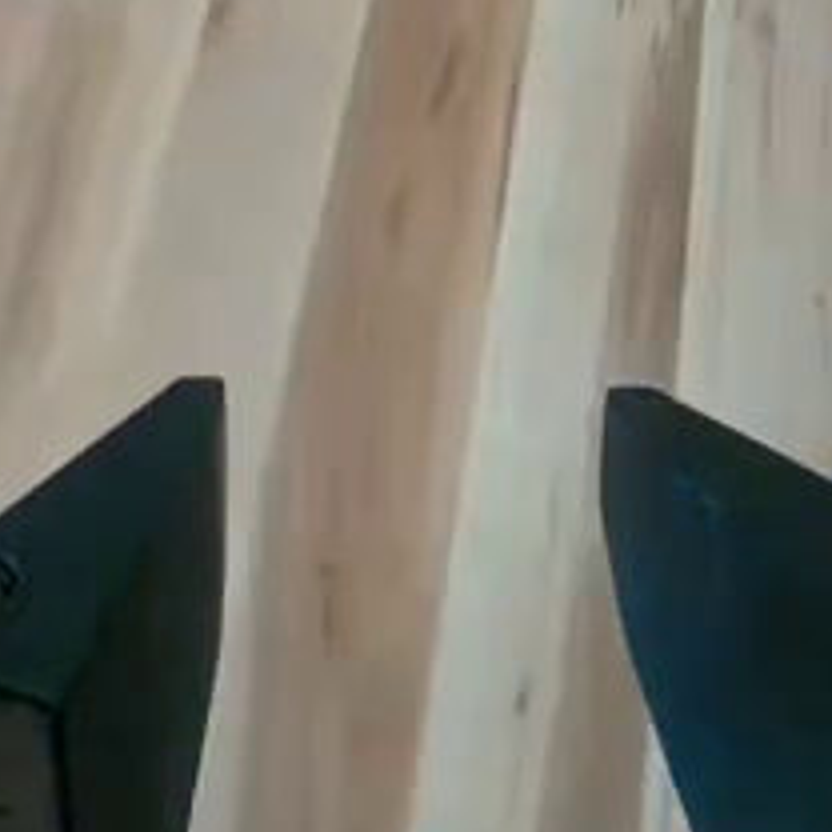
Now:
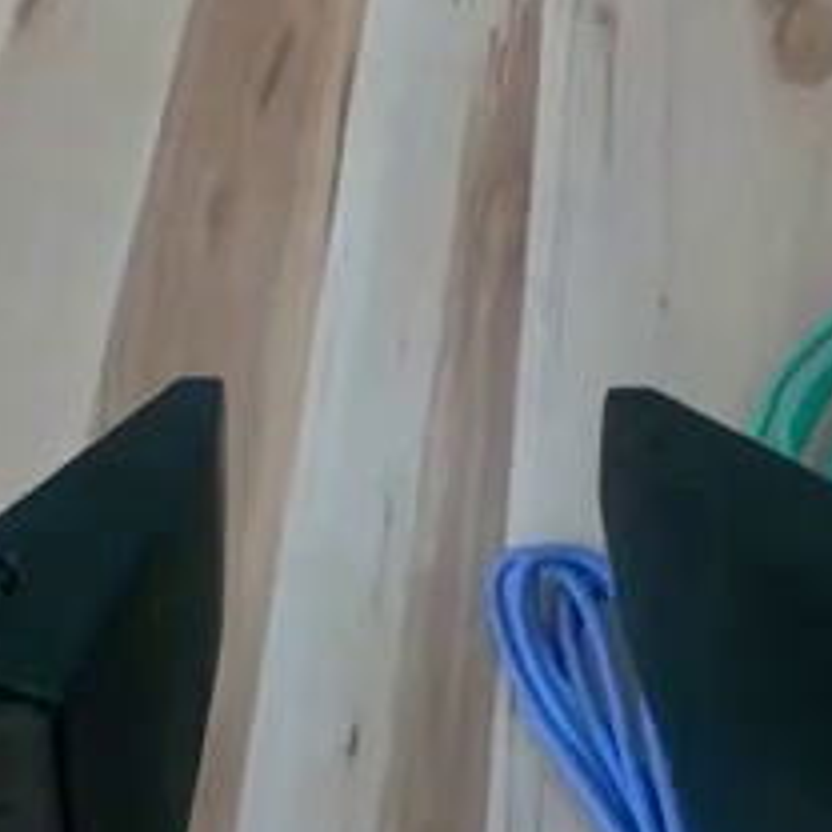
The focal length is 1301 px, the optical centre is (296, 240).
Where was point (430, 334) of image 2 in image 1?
[594, 327]
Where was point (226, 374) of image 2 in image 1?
[404, 361]
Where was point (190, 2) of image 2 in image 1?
[366, 11]
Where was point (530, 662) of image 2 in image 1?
hidden
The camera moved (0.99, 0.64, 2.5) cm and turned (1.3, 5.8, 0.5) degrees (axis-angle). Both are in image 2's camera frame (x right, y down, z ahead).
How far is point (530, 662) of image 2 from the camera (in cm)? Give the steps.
In image 1: hidden, so can't triangulate
Depth ≈ 23.9 cm
